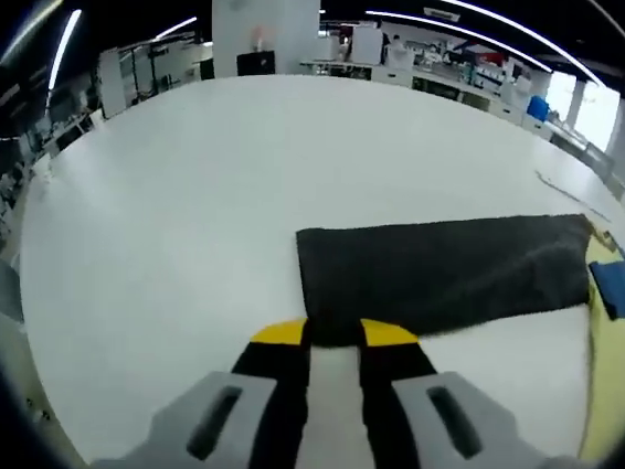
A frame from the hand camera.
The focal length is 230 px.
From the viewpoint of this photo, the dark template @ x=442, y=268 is 14.8 centimetres away.
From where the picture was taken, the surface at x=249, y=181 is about 23.5 centimetres away.
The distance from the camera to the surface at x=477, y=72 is 338.1 centimetres.
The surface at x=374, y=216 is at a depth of 19.5 centimetres.
